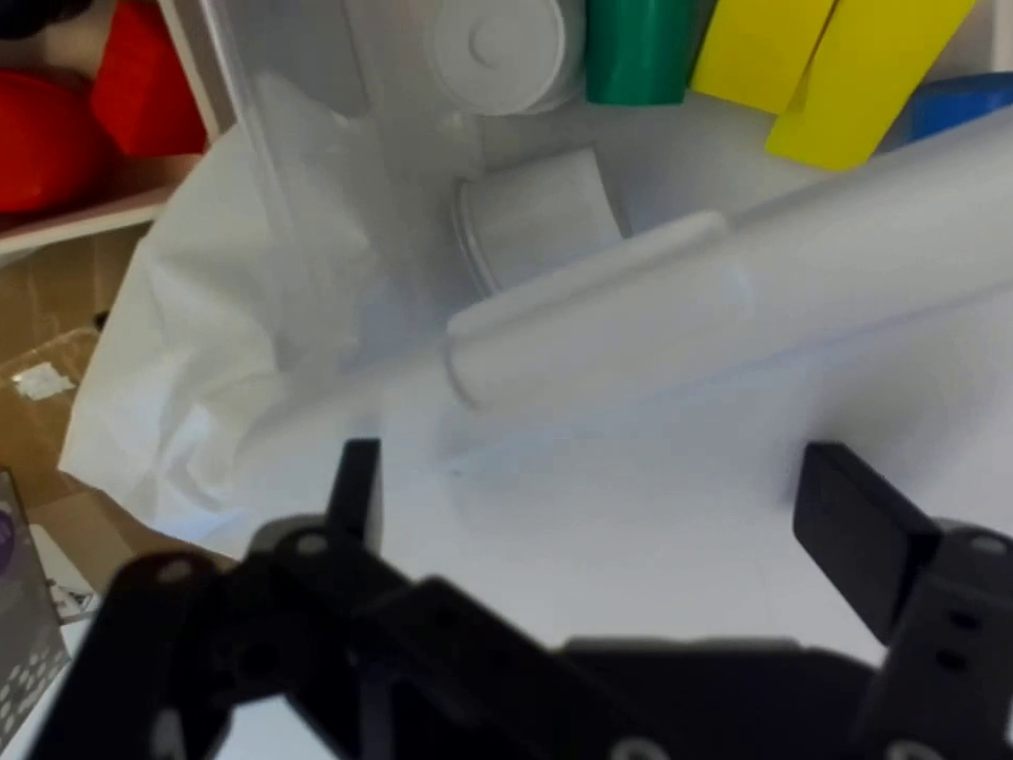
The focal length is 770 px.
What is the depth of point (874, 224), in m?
0.123
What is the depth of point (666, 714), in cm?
8.5
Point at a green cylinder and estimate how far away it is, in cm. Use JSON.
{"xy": [629, 82], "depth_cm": 22.1}
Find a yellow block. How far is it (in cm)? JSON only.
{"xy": [886, 35], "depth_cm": 21.1}
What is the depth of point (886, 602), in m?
0.128
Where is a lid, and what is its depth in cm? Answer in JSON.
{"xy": [498, 40], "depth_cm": 20.3}
